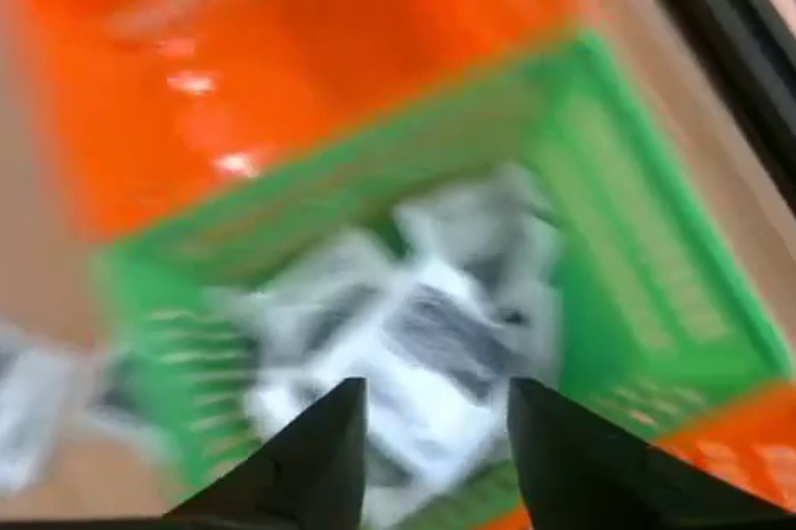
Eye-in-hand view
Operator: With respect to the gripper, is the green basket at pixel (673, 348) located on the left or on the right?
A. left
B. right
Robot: B
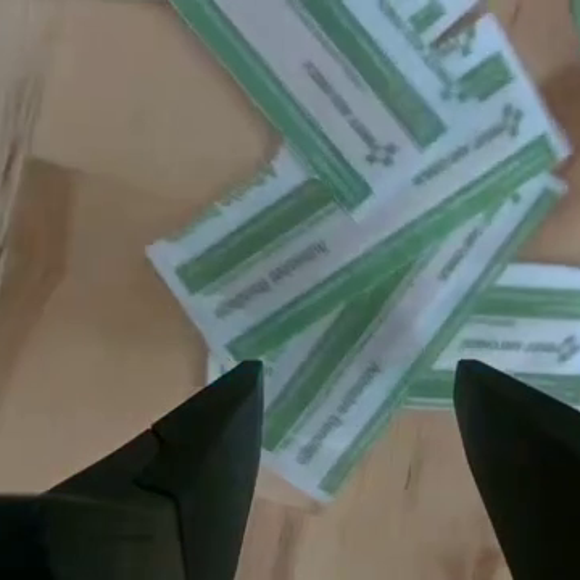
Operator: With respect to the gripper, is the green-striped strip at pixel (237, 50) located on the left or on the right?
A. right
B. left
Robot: B
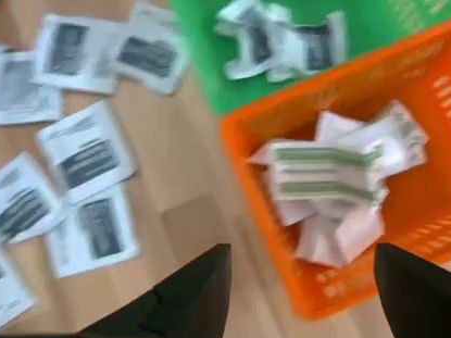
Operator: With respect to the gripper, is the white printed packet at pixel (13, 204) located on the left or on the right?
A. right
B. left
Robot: B
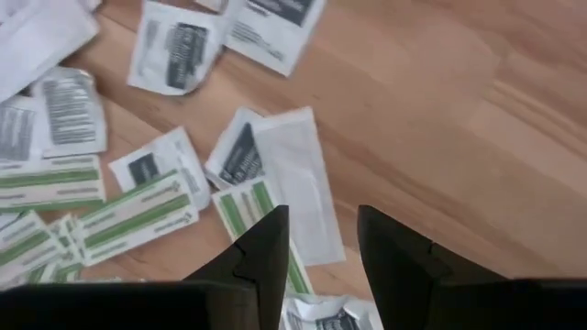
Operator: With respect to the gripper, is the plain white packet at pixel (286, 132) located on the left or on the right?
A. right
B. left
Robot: B
